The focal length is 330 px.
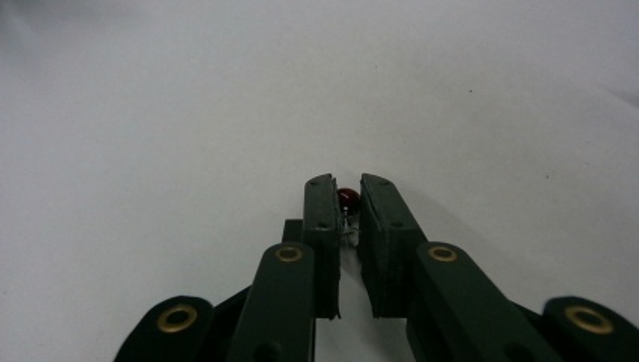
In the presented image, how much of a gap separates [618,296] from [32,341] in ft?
0.602

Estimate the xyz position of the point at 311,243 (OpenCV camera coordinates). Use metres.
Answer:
(-0.002, 0.014, 0.075)

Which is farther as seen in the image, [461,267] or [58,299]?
[58,299]

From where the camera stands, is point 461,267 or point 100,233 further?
point 100,233

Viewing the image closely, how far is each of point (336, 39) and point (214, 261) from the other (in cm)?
11.3

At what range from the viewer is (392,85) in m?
0.139

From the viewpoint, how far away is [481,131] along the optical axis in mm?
124

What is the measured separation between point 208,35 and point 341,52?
2.81 inches

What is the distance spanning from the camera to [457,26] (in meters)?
0.151

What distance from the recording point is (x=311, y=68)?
0.490ft

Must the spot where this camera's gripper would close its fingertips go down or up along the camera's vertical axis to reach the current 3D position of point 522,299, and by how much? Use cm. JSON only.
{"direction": "down", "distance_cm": 2.9}

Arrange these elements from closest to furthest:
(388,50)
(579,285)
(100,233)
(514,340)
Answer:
(514,340), (579,285), (100,233), (388,50)

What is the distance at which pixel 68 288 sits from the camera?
11.5cm

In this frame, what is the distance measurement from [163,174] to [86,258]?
41mm

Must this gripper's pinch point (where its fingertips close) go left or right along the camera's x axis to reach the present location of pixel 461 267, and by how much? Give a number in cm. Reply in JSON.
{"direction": "right", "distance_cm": 1.9}

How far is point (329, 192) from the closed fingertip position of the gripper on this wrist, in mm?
23

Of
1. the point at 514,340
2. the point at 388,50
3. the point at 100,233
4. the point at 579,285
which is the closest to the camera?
the point at 514,340

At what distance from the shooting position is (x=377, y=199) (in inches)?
3.33

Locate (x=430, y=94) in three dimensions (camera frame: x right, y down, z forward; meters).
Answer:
(0.046, -0.036, 0.135)

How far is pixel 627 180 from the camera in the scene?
0.359ft

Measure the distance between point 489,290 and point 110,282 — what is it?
0.390 feet

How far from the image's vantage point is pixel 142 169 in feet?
0.442

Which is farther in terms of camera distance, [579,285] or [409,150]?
[409,150]

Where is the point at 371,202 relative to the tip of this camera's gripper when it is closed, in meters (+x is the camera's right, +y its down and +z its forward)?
(0.005, -0.001, -0.027)

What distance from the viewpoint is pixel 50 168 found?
0.141 m

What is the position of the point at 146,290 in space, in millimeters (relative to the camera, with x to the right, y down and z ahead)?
(-59, 38, 111)

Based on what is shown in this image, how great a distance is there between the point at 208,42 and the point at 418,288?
155 millimetres
